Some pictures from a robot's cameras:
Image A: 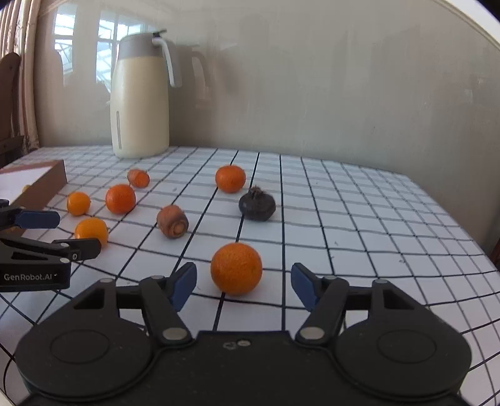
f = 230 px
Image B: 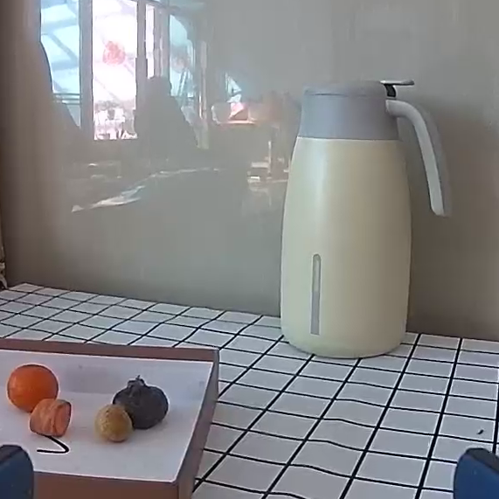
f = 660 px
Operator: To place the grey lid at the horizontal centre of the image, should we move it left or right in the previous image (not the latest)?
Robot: Right
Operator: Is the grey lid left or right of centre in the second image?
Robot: Right
